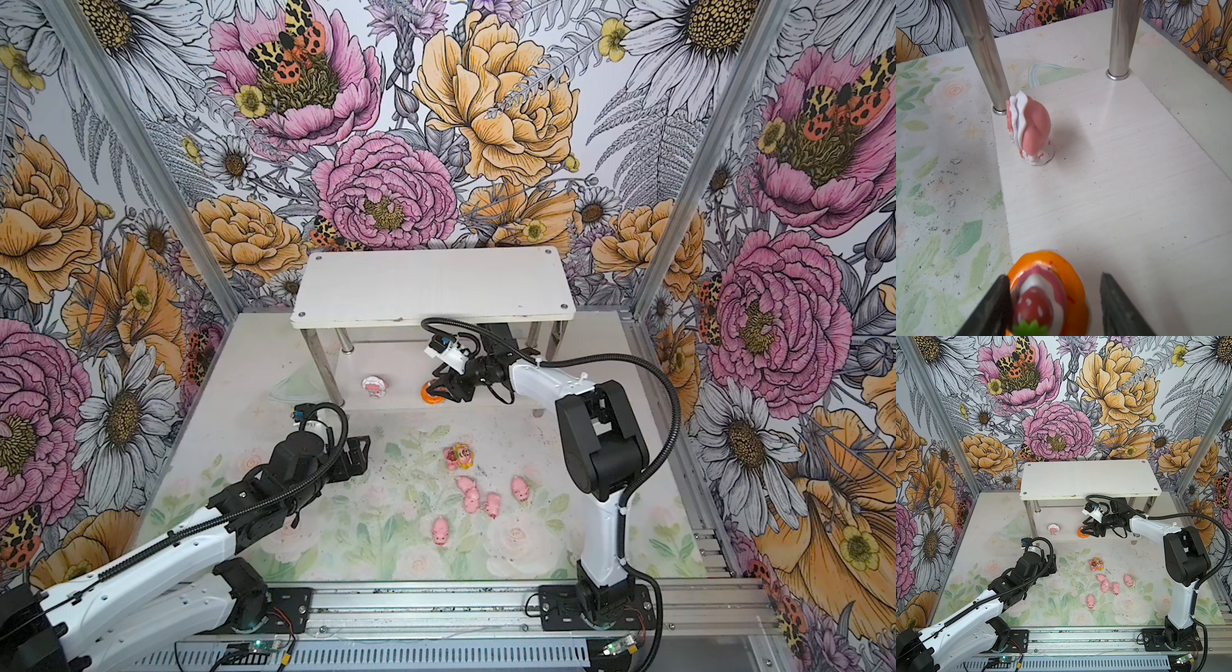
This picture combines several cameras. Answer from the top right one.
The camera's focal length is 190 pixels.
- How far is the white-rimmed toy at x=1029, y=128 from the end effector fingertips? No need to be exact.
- Approximately 11 cm.
